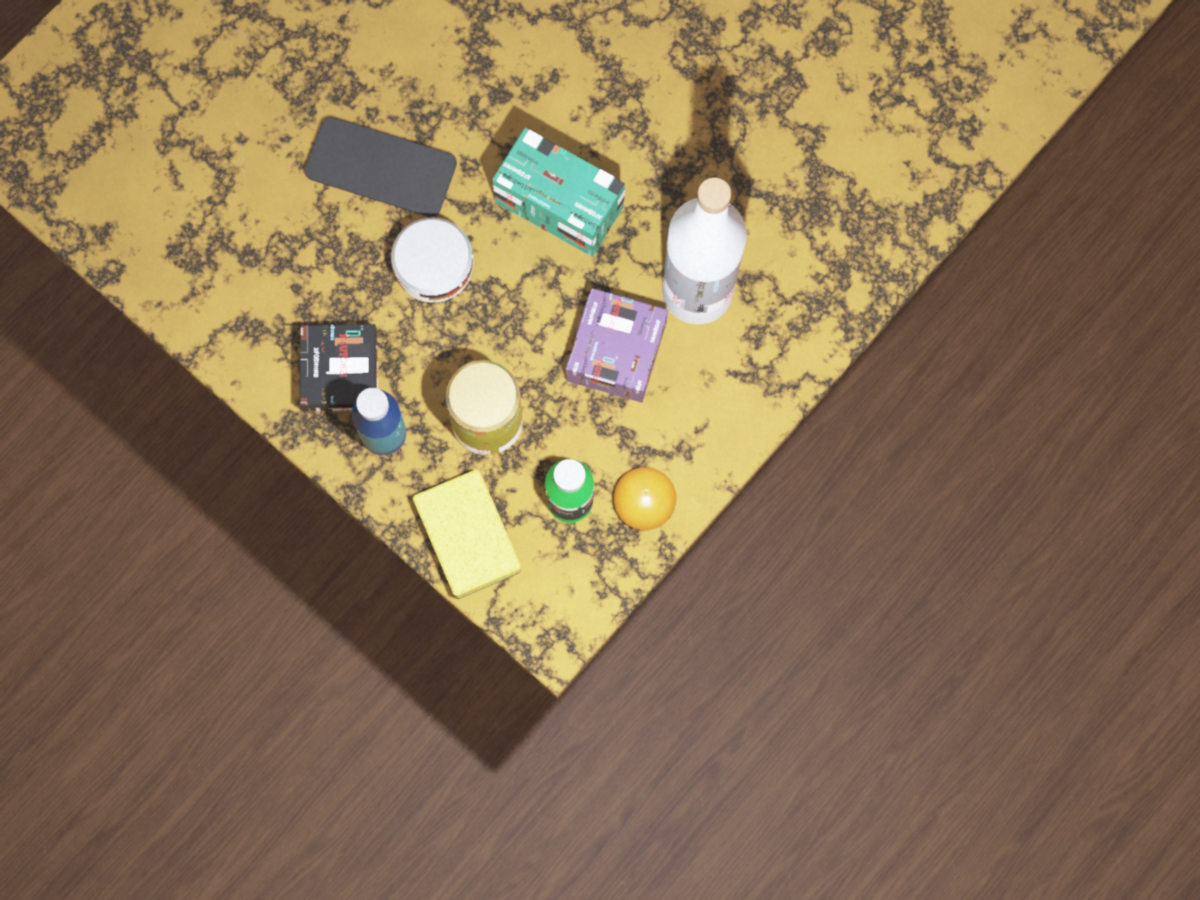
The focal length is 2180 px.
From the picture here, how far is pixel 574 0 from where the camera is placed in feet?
7.851

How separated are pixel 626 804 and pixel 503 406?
0.842 metres

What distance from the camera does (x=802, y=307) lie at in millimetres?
2316

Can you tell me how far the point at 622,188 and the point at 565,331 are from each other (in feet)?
0.535

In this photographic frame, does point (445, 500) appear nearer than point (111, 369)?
Yes

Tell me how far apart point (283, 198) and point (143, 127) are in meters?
0.173

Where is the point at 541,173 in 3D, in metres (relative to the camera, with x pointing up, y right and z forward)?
(0.287, -0.061, 2.267)

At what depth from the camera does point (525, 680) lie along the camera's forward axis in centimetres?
287.2

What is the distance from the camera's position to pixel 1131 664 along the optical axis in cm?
288.4

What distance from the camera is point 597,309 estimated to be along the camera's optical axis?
7.416 feet

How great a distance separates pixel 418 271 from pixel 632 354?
243mm

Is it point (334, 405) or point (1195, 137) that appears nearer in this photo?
point (334, 405)

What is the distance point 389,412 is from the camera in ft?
7.136

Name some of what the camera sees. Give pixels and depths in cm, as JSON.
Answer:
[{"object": "bottle", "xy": [379, 422], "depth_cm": 217.2}, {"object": "phone", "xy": [380, 166], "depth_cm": 233.9}]

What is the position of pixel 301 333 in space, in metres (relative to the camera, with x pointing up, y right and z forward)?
(0.121, -0.311, 2.275)

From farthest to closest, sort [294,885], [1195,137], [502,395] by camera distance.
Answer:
[1195,137] → [294,885] → [502,395]

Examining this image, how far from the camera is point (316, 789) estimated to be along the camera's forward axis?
2.838 m

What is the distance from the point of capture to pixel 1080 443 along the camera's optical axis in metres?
2.951
